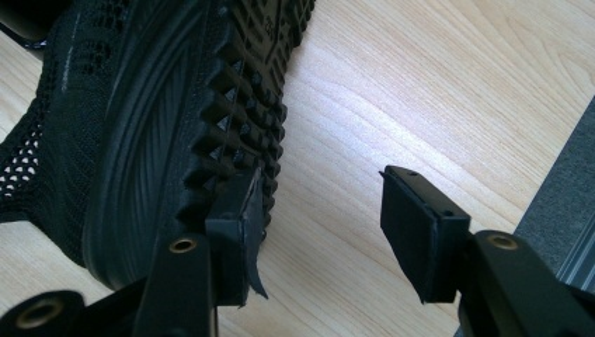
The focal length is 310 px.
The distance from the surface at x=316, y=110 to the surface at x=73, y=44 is 11.6 centimetres.
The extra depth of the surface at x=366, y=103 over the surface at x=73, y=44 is 6.6 centimetres.
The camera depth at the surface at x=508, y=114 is 18.6 centimetres.
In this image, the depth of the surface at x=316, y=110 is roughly 17.8 centimetres.
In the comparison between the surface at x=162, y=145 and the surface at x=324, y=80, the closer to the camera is the surface at x=162, y=145.
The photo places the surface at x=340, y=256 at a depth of 16.5 centimetres.
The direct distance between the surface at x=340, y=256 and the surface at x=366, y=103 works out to 9.0 centimetres.
